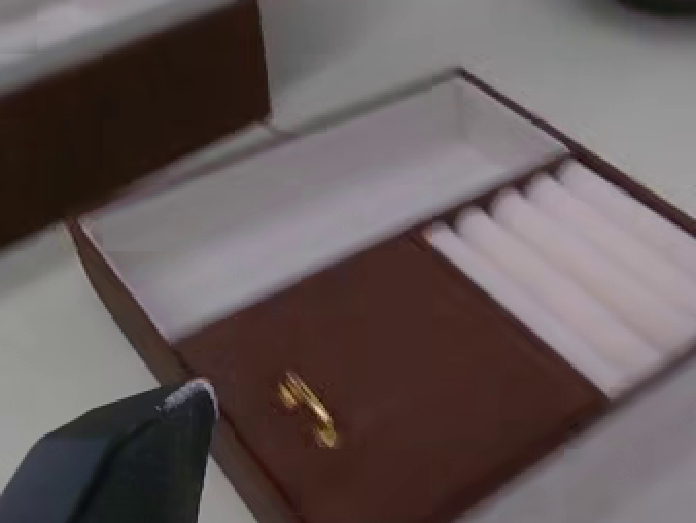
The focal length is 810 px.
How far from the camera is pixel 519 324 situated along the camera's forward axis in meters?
0.216

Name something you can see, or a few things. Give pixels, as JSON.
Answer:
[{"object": "small gold ring", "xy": [309, 408]}]

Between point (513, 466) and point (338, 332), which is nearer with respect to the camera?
point (513, 466)

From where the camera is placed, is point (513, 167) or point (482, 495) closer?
point (482, 495)

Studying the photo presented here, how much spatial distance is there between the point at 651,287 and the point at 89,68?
184 millimetres

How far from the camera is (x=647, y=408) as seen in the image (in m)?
0.204

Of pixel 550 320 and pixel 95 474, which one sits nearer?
pixel 95 474

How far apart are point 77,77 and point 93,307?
0.234 feet

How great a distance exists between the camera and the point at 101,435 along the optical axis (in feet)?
0.253

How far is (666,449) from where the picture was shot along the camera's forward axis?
21.1 centimetres

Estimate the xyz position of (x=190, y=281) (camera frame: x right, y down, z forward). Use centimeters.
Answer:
(-5.1, 0.7, 26.9)

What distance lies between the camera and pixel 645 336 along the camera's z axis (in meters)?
0.210

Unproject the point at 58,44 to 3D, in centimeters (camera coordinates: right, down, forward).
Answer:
(-8.6, -6.4, 25.9)

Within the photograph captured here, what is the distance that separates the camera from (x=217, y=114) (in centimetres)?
31.0

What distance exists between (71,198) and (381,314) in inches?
4.71

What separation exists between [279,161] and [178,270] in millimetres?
50

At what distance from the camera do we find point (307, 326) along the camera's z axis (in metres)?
0.216

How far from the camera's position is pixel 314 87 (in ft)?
1.159
